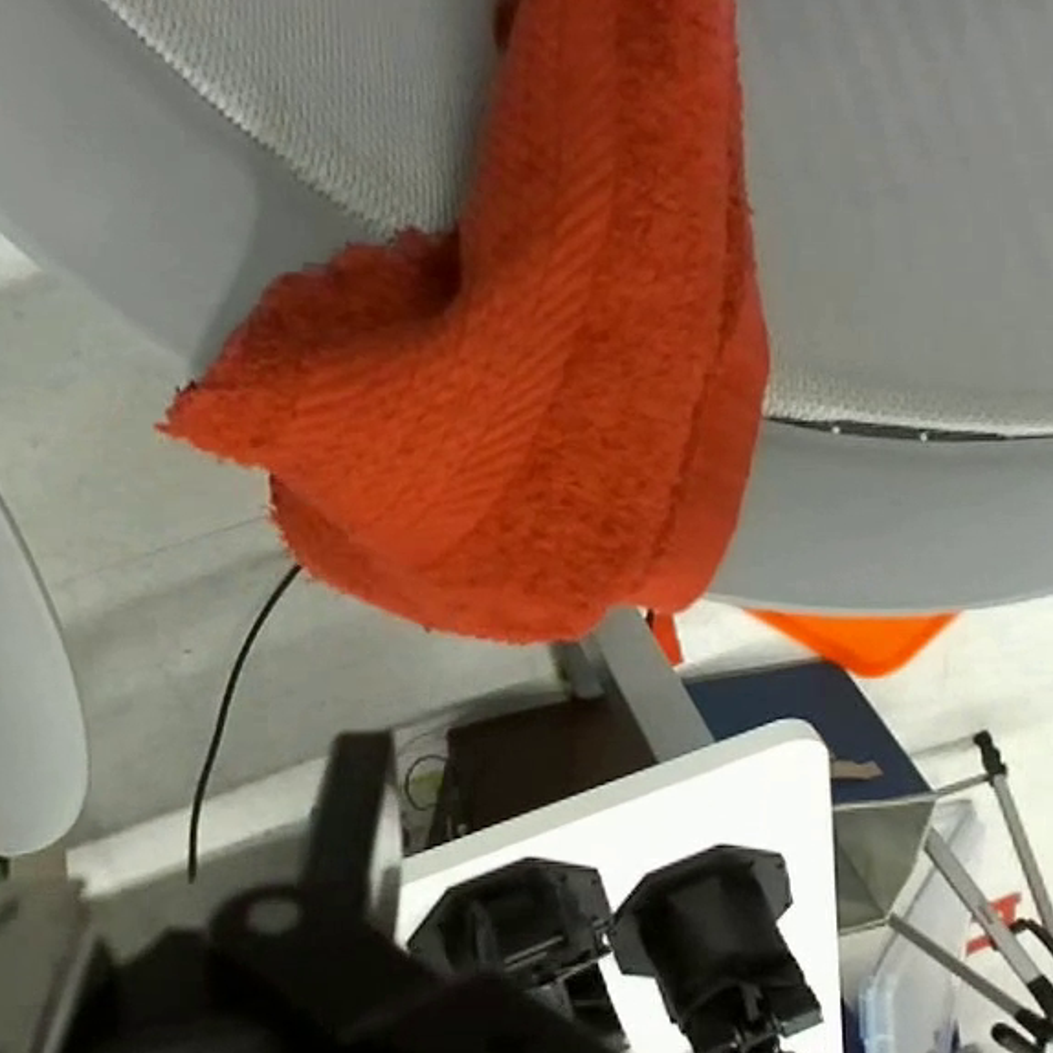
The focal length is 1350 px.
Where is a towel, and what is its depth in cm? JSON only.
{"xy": [551, 382], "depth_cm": 27.5}
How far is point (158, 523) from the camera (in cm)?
140.7
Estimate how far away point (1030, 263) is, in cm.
41.2
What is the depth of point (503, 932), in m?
0.877
